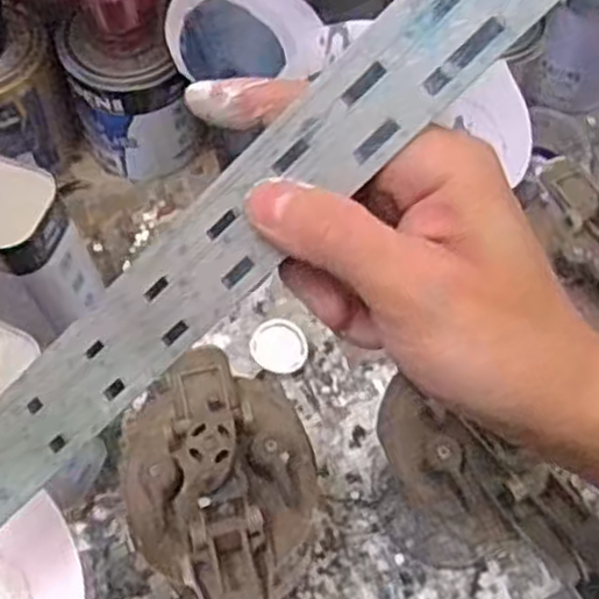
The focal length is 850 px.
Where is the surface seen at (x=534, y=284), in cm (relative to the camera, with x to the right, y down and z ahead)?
(6.8, -0.5, 24.5)

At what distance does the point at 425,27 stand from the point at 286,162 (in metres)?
0.056

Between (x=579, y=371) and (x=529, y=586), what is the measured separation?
1.295ft

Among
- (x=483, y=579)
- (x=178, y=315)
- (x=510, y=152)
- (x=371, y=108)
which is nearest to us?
(x=371, y=108)

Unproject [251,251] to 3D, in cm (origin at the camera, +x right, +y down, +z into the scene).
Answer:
(-1.5, -1.5, 26.1)

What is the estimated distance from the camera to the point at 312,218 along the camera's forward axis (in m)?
0.236

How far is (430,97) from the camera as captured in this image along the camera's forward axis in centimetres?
23.8

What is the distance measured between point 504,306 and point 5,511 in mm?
183

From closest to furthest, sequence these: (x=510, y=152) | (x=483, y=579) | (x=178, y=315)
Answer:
(x=178, y=315), (x=483, y=579), (x=510, y=152)

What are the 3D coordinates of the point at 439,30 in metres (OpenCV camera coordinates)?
(0.039, -0.076, 0.233)

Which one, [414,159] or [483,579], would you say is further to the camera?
[483,579]

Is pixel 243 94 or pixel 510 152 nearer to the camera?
pixel 243 94

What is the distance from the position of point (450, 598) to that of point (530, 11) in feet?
1.515

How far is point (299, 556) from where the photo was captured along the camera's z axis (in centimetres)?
60.0

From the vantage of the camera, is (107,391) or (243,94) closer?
(243,94)

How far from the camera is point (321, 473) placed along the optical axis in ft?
2.084

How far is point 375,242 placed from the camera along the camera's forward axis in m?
0.233

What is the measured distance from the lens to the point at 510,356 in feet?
0.782

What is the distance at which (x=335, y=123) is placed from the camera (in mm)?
245

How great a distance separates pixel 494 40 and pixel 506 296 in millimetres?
72

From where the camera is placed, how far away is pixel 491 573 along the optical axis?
1.966 ft

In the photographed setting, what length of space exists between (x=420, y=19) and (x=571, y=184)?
1.218 ft

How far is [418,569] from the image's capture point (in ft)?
1.969
